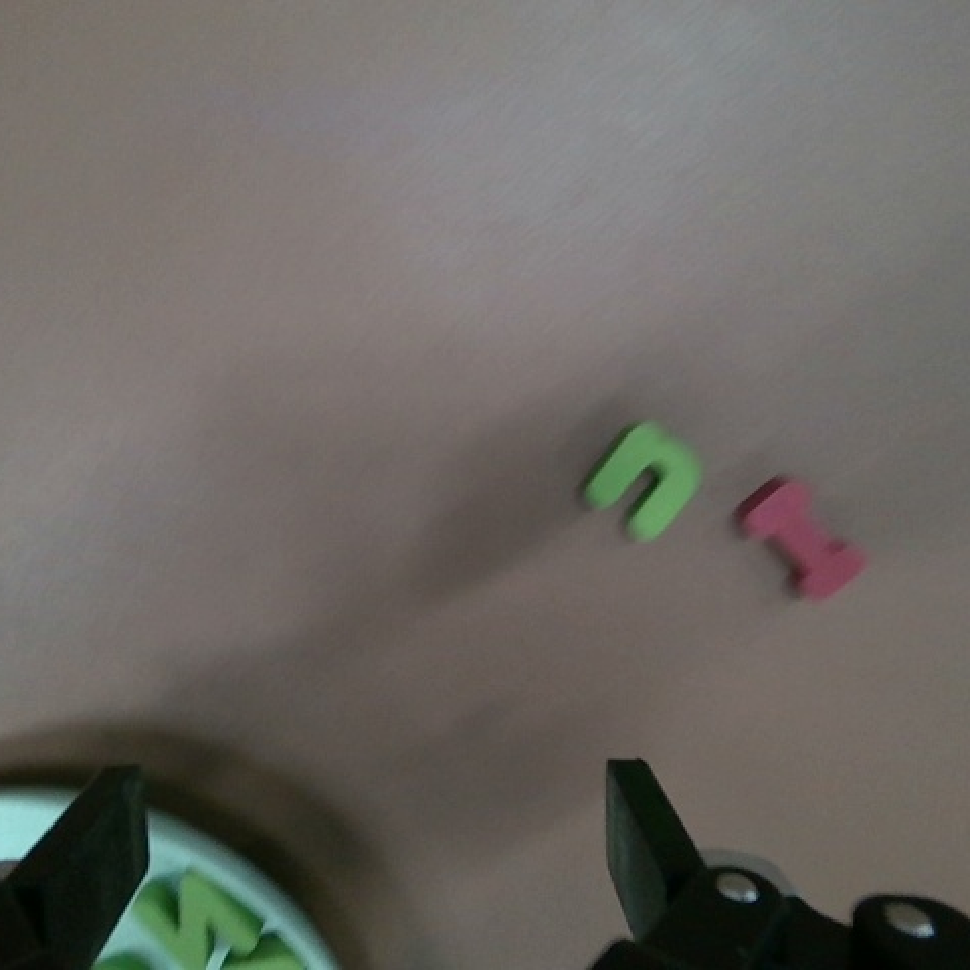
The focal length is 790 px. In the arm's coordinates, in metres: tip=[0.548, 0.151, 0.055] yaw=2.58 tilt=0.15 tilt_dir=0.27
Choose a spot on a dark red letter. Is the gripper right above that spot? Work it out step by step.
Dark red letter: pixel (801, 540)
Spot straight below the gripper: (409, 649)
Gap right in the picture ≈ 0.104 m
Gap up in the picture ≈ 0.036 m
Picture right, in the arm's axes = (cos(yaw), sin(yaw)) = (cos(2.58), sin(2.58)) = (-0.846, 0.533)
Picture up, in the arm's axes = (-sin(yaw), cos(yaw)) = (-0.533, -0.846)
Move = gap right × picture right + gap up × picture up = 0.104 × (-0.846, 0.533) + 0.036 × (-0.533, -0.846) = (-0.107, 0.025) m
Target = tip + move = (0.548, 0.151) + (-0.107, 0.025) = (0.441, 0.176) m
Distance to move = √((-0.107)² + 0.025²) = 0.110 m
Lined up (within 0.02 m)? 0.110 ≥ 0.02, so no
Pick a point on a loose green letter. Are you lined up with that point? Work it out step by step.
Loose green letter: pixel (673, 481)
Spot straight below the gripper: (409, 649)
Gap right in the picture ≈ 0.070 m
Gap up in the picture ≈ 0.051 m
Picture right, in the arm's axes = (cos(yaw), sin(yaw)) = (cos(2.58), sin(2.58)) = (-0.846, 0.533)
Picture up, in the arm's axes = (-sin(yaw), cos(yaw)) = (-0.533, -0.846)
Move = gap right × picture right + gap up × picture up = 0.070 × (-0.846, 0.533) + 0.051 × (-0.533, -0.846) = (-0.086, -0.006) m
Target = tip + move = (0.548, 0.151) + (-0.086, -0.006) = (0.462, 0.145) m
Distance to move = √((-0.086)² + (-0.006)²) = 0.086 m
Lined up (within 0.02 m)? 0.086 ≥ 0.02, so no
